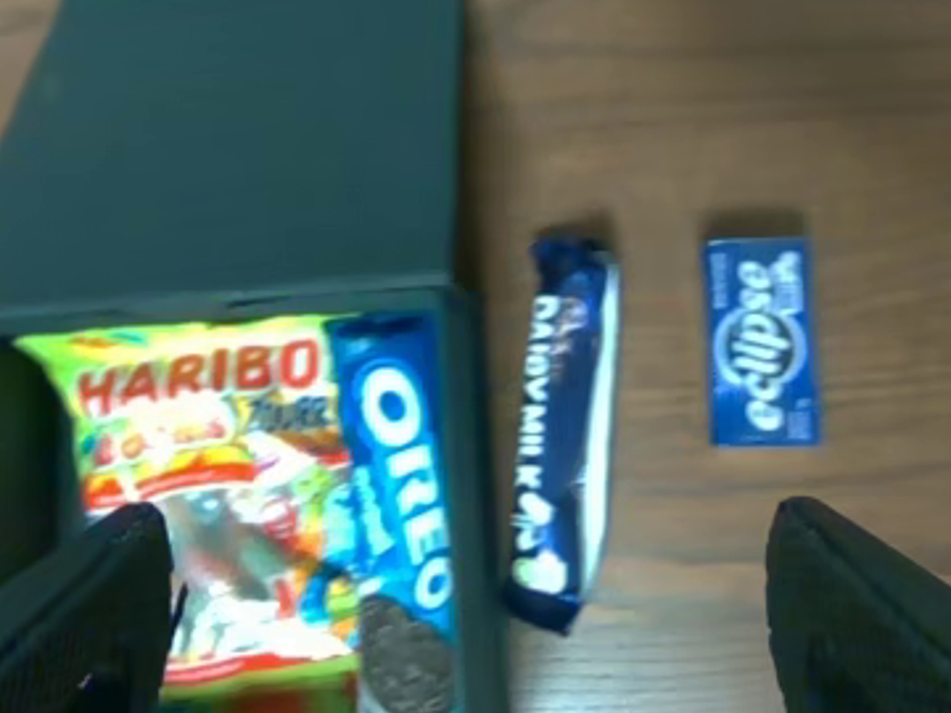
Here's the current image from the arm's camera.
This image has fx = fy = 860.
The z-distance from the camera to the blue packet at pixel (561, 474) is 13 inches.
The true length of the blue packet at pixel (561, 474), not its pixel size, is 6 inches.
